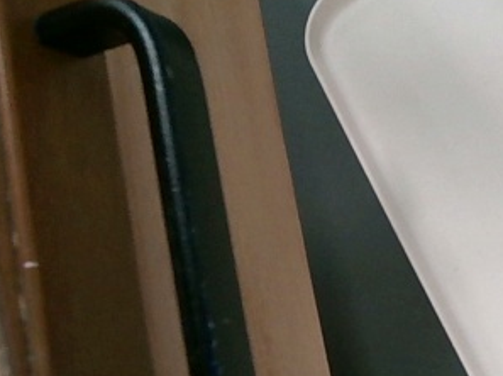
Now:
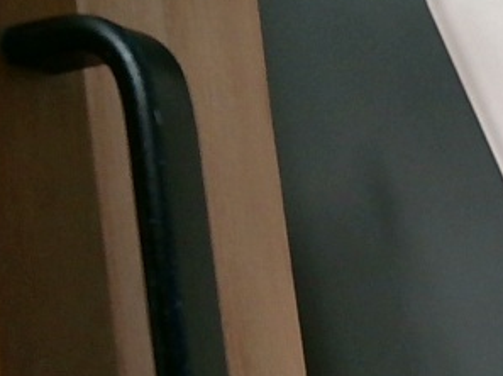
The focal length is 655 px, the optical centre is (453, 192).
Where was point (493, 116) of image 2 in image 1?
[376, 154]
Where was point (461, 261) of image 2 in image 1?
[358, 292]
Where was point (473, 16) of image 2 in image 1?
[352, 65]
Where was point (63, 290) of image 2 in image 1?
moved
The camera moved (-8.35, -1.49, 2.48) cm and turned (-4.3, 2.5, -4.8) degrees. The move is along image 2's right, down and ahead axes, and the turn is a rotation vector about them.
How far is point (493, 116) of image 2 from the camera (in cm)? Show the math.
Match in image 1: (376, 154)
Lens distortion: small
Without the rotation = (376, 154) rotated by (4.3, -2.5, 4.8) degrees = (352, 96)
Disparity in x = 352 − 493 = -141 px
Pixels from centre = 352 − 453 = -101 px
Depth = (focal length × move right − pixels from centre × move ahead) / disparity = (655 × (-8.35) − (-101) × 2.48) / (-141) = (-5469.25 − (-250.48)) / (-141) = -5218.77 / (-141) = 37.0 cm
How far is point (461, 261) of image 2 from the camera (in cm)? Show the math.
Match in image 1: (358, 292)
Lens distortion: small
Without the rotation = (358, 292) rotated by (4.3, -2.5, 4.8) degrees = (324, 233)
Disparity in x = 324 − 461 = -137 px
Pixels from centre = 324 − 453 = -129 px
Depth = (focal length × move right − pixels from centre × move ahead) / disparity = (655 × (-8.35) − (-129) × 2.48) / (-137) = (-5469.25 − (-319.92)) / (-137) = -5149.33 / (-137) = 37.6 cm
